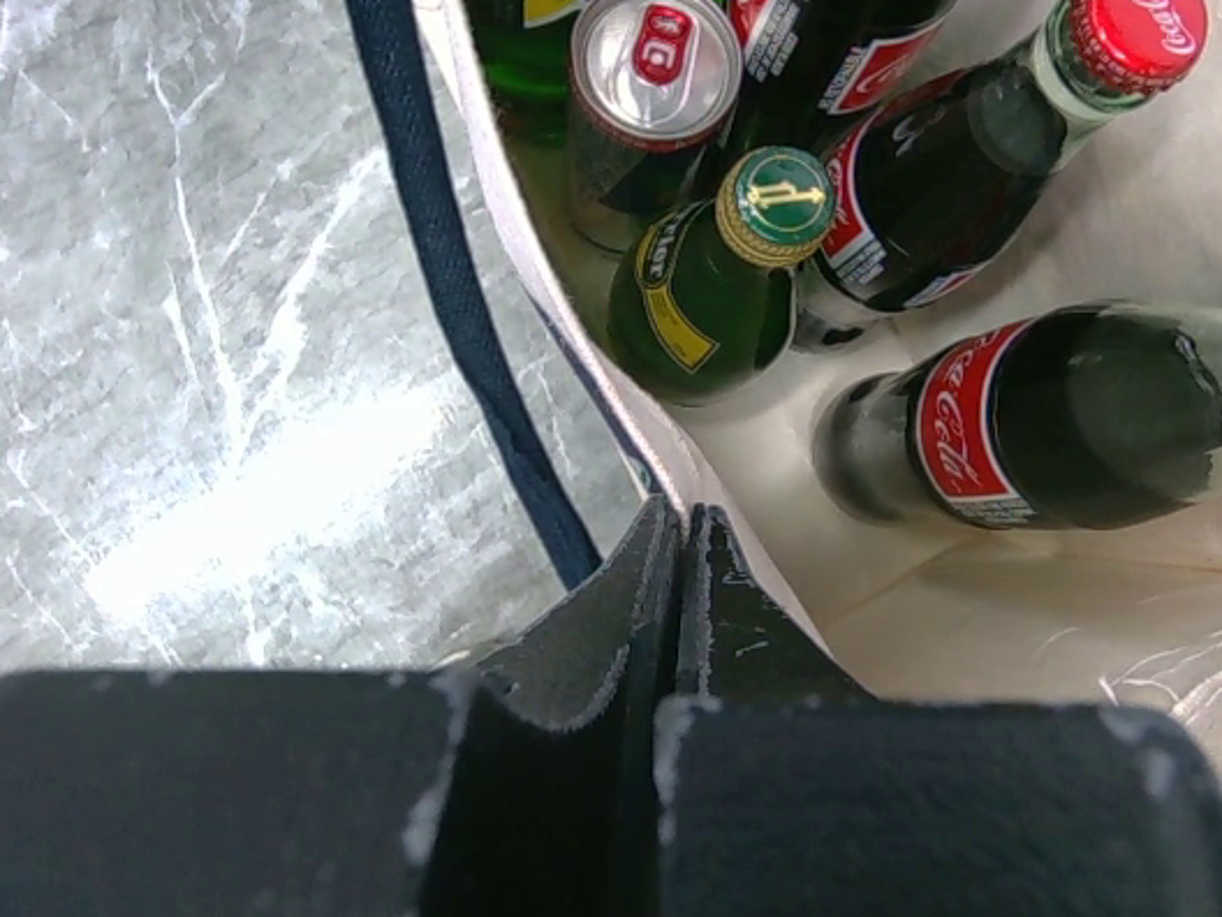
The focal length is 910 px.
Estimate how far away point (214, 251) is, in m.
0.367
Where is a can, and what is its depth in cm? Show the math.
Position in the image: (656, 52)
Edges: (570, 112), (728, 117)
Span in pixels = √((728 - 570)² + (117 - 112)²) = 158 px
Actual span ≈ 4.7 cm
Distance from the camera = focal length · actual span / span in pixels = 910 · 4.7 / 158 = 27.1 cm
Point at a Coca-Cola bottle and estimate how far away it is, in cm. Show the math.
Position in the image: (945, 172)
Edges: (933, 81), (1028, 208)
Span in pixels = √((1028 - 933)² + (208 - 81)²) = 159 px
Actual span ≈ 4.3 cm
Distance from the camera = focal length · actual span / span in pixels = 910 · 4.3 / 159 = 24.6 cm
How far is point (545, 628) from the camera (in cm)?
9.1
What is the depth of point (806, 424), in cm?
40.4
